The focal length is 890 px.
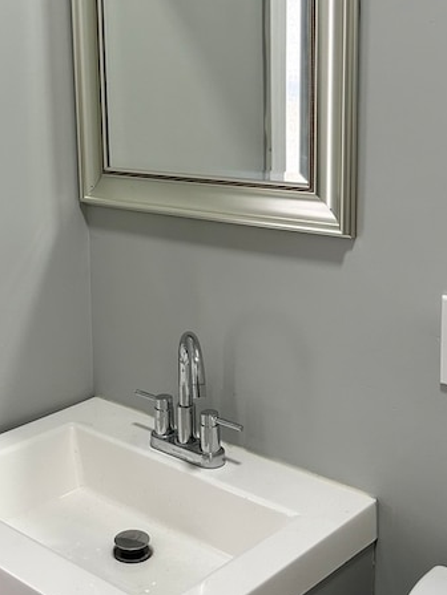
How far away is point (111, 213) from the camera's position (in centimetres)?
149

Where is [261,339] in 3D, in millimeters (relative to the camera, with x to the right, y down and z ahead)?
(55, 60, 1330)

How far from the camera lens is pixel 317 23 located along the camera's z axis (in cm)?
114

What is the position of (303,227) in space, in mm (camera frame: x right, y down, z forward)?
(109, -96, 1217)

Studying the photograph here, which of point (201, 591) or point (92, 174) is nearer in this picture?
point (201, 591)

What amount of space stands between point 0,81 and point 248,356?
1.88ft

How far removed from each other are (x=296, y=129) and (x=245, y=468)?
1.63 feet

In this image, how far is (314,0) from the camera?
114 centimetres

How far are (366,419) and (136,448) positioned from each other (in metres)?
0.37

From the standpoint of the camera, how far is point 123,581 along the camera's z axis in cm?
125

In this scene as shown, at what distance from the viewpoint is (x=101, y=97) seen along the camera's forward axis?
145 centimetres

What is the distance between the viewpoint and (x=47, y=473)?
4.78 feet

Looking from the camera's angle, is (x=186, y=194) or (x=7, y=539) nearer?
(x=7, y=539)

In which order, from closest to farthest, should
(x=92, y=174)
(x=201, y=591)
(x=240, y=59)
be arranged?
(x=201, y=591) < (x=240, y=59) < (x=92, y=174)

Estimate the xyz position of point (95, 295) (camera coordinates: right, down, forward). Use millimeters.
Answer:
(-226, -4, 1556)

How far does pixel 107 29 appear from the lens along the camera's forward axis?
1.41 meters

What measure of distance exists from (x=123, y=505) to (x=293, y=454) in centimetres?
30

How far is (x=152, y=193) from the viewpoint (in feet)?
4.60

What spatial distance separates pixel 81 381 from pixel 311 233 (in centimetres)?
58

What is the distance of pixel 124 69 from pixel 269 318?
0.47 meters

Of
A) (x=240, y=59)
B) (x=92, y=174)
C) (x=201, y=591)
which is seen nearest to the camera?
(x=201, y=591)

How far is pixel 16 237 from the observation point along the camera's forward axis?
143 centimetres
